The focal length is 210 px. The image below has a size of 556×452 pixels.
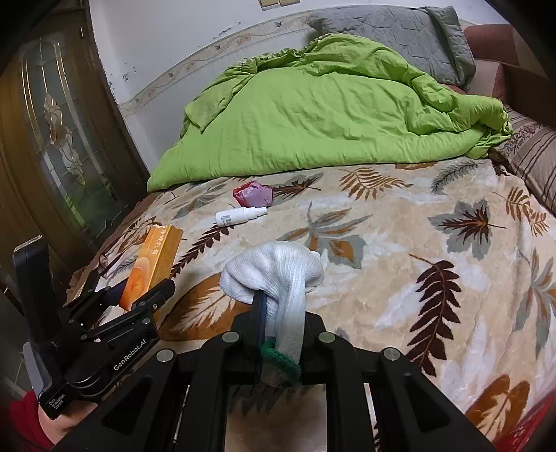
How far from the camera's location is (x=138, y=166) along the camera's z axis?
1024 mm

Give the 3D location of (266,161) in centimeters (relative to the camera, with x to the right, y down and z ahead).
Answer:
(-2.1, -21.1, 54.4)

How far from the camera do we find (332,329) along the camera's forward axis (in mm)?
192

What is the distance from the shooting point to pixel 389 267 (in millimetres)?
228

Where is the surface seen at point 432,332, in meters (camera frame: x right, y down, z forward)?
(0.149, 0.087, 0.147)

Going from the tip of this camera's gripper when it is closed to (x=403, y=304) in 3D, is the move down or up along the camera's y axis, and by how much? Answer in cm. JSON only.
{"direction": "down", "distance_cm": 2.9}

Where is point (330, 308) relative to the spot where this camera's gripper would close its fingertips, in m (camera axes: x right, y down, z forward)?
(0.058, 0.035, 0.083)

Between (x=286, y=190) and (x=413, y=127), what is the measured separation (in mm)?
416

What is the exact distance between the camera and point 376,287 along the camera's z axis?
214mm

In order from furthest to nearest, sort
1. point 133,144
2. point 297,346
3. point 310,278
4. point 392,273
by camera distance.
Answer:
point 133,144
point 392,273
point 310,278
point 297,346

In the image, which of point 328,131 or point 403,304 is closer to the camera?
point 403,304

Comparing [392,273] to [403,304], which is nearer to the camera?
[403,304]

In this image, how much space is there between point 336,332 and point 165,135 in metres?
1.28

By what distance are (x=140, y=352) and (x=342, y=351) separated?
132 millimetres

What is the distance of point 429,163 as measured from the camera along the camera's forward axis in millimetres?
391

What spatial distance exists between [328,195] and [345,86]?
16.18 inches

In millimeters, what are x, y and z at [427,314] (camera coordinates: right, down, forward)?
(152, 74, 162)

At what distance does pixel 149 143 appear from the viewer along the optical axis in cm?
105.0

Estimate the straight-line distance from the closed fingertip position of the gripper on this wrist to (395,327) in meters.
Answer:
0.13

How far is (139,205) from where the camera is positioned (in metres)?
0.72

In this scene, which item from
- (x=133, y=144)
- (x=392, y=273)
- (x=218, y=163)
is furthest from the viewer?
(x=133, y=144)

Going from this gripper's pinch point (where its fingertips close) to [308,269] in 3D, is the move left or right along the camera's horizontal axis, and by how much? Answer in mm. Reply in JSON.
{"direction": "right", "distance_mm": 18}

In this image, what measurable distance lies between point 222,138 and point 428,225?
59.2 cm

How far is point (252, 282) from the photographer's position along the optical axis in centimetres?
12.1

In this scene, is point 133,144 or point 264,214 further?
point 133,144

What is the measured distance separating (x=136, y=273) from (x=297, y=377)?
0.19m

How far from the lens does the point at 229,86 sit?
0.59 meters
